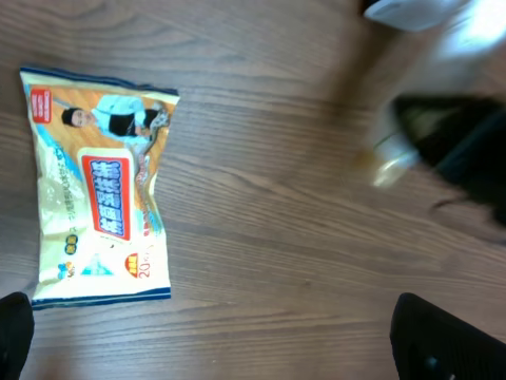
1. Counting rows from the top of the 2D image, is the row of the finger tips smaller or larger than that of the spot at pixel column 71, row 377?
smaller
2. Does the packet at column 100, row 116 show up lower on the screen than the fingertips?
no
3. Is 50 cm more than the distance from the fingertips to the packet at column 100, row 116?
yes
